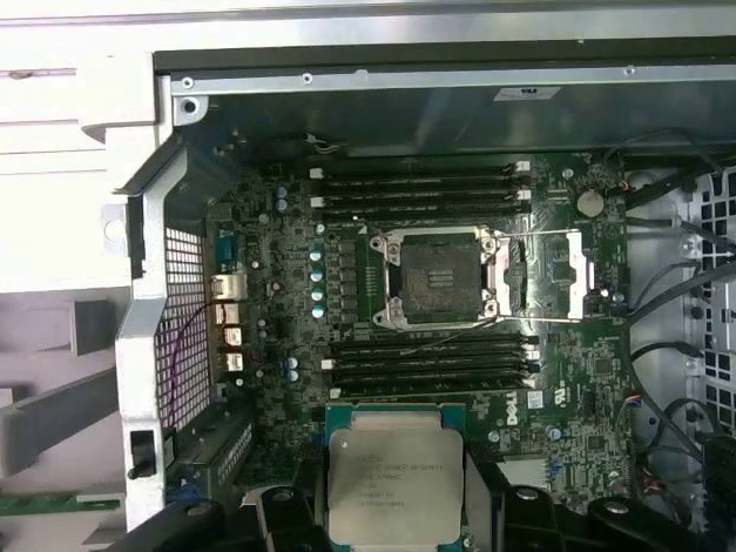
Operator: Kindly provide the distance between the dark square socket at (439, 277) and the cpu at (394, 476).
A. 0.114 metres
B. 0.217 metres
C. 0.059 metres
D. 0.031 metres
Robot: B
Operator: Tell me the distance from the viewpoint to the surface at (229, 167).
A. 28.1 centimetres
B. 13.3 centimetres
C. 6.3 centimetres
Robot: A
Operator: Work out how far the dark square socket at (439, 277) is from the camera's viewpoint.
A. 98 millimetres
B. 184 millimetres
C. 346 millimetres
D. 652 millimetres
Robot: C
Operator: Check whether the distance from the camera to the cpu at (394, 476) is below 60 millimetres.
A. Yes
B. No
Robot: B
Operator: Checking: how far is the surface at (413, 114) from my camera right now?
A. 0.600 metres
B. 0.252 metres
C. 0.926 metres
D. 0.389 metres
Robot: B
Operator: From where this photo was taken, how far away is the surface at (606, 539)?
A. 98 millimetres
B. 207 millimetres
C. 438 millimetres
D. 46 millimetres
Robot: A
